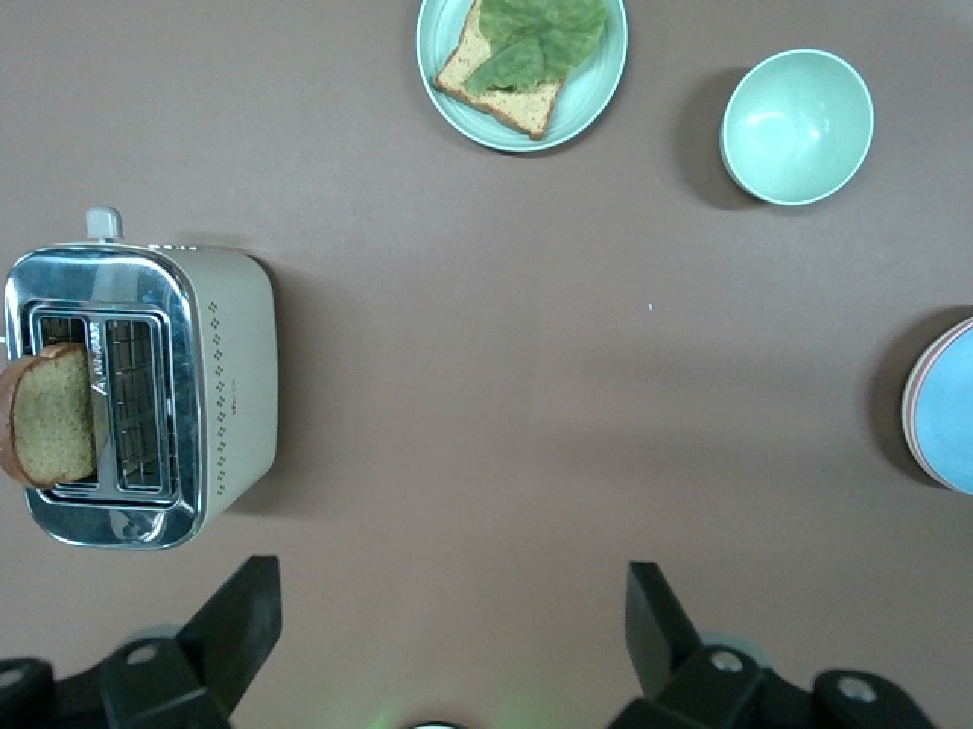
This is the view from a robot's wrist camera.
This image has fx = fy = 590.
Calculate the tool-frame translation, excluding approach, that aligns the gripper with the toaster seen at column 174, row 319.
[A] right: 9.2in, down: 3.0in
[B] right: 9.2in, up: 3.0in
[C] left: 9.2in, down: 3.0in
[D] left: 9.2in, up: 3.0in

[D] left: 9.2in, up: 3.0in

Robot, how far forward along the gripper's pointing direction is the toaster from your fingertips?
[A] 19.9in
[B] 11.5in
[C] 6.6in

[B] 11.5in

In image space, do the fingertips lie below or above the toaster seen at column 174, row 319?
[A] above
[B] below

[B] below

